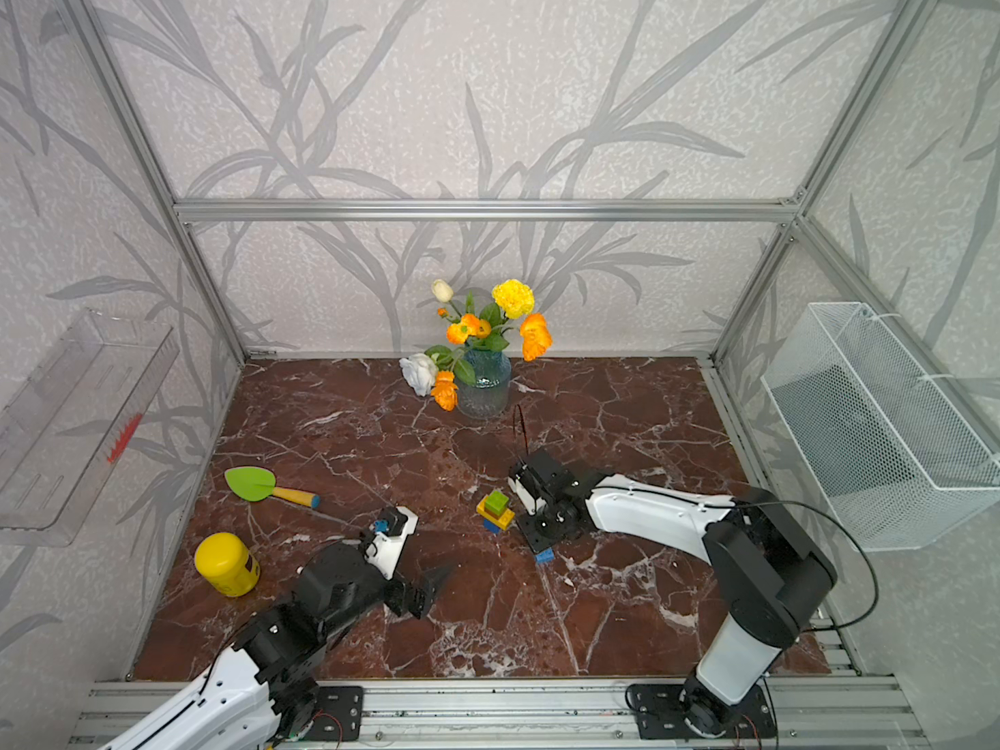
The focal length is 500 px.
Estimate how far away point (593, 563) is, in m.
0.904
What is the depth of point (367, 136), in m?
0.880
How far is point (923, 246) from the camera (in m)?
0.738
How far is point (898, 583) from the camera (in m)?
0.778
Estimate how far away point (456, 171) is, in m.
0.931
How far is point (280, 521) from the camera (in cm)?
96.0
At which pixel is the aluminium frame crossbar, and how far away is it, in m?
(181, 213), 0.950 m
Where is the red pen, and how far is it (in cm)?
(122, 440), 68.0 cm
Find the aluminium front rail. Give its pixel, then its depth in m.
(835, 714), 0.767 m
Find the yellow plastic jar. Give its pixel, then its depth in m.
(223, 559), 0.799 m
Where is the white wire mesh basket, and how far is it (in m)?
(912, 485), 0.611 m
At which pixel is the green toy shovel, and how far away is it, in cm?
(250, 483), 100.4 cm
